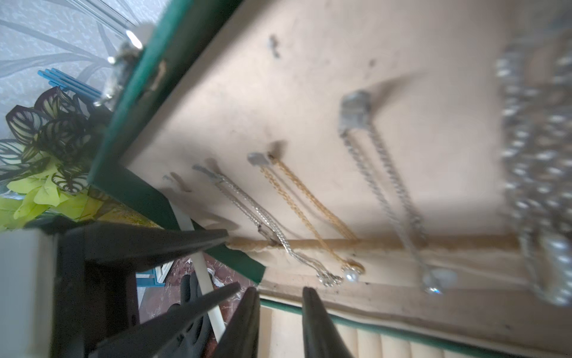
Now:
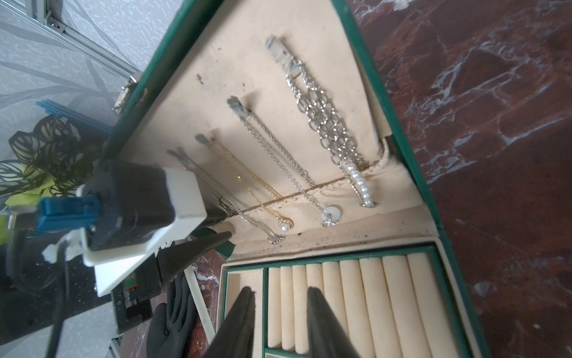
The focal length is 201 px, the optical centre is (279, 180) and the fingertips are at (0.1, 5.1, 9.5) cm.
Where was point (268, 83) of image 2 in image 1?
[434, 66]
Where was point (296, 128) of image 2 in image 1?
[448, 157]
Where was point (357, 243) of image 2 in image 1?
[489, 336]
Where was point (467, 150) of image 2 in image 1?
out of view
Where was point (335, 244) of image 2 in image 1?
[441, 322]
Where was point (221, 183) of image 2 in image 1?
[267, 210]
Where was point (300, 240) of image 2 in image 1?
[370, 293]
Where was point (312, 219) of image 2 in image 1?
[400, 275]
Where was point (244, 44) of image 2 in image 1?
out of view
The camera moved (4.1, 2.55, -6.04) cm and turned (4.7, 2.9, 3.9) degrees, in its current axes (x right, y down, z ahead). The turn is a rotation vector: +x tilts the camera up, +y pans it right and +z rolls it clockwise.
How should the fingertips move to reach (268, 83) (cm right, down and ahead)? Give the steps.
Match in image 1: (434, 66)
Lens distortion: small
Corrected for the turn = (434, 66) rotated by (-4.7, -2.9, -3.9) degrees = (406, 81)
Disparity in x = 406 − 268 = 138 px
Pixels from centre = 406 − 279 = 127 px
Depth = (focal length × move right − pixels from centre × move ahead) ÷ disparity = (201 × 4.1 − 127 × (-6.04)) ÷ 138 = (824.1 − (-767.08)) ÷ 138 = 1591.18 ÷ 138 = 11.5 cm
Right of the camera ≈ -0.7 cm
Down from the camera ≈ -5.1 cm
From the fingertips = (right, down, depth) − fingertips = (-0.7, -5.1, 11.5) − (0.1, 5.1, 9.5) = (-0.8, -10.2, 2.0) cm
Would closing now pinch that exact spot? no
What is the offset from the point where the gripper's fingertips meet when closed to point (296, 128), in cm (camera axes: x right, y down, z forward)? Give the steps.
Match in image 1: (448, 157)
Lens distortion: small
Corrected for the turn = (448, 157) rotated by (-4.7, -2.9, -3.9) degrees = (429, 164)
Disparity in x = 429 − 296 = 133 px
Pixels from centre = 429 − 279 = 150 px
Depth = (focal length × move right − pixels from centre × move ahead) ÷ disparity = (201 × 4.1 − 150 × (-6.04)) ÷ 133 = (824.1 − (-906)) ÷ 133 = 1730.1 ÷ 133 = 13.0 cm
Right of the camera ≈ 1.1 cm
Down from the camera ≈ -3.1 cm
From the fingertips = (right, down, depth) − fingertips = (1.1, -3.1, 13.0) − (0.1, 5.1, 9.5) = (1.0, -8.2, 3.5) cm
Would closing now pinch that exact spot? no
